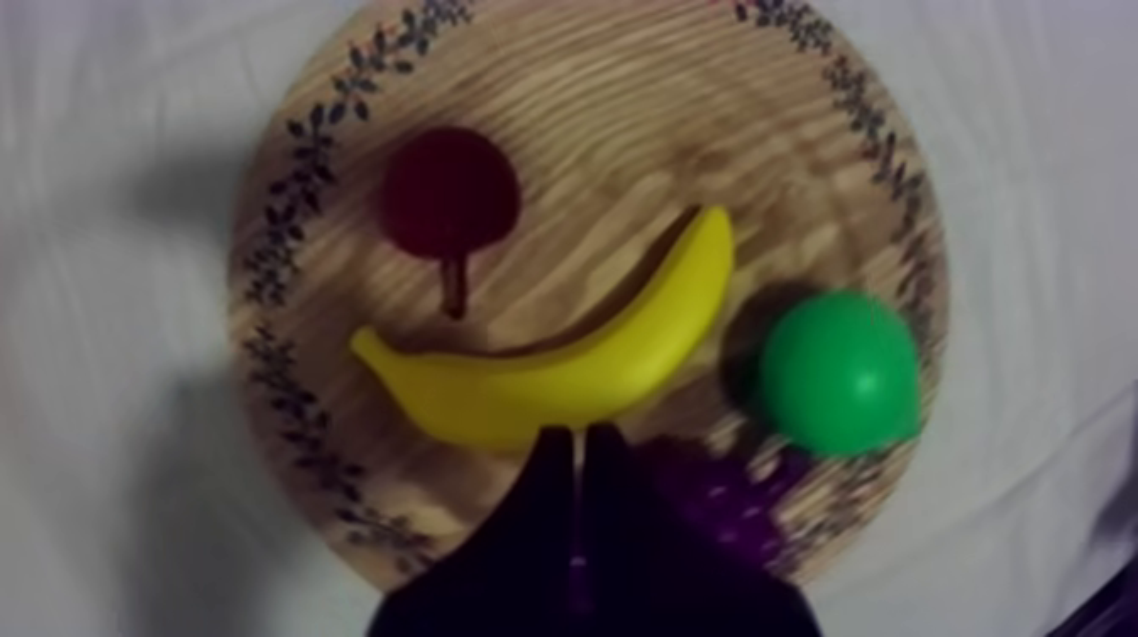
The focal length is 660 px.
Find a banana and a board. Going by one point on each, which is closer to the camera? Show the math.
Banana: at (559, 365), depth ≈ 24.5 cm
Board: at (593, 155), depth ≈ 27.0 cm
Compare the depths: 24.5 < 27.0
Closer to the camera: banana
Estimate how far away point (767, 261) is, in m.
0.288
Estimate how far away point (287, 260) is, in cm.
24.8
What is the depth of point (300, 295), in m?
0.251
